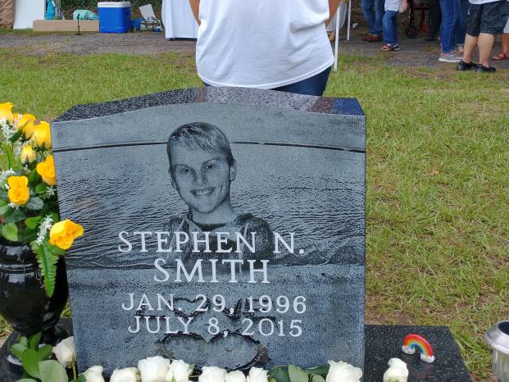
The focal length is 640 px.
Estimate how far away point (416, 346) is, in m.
2.13
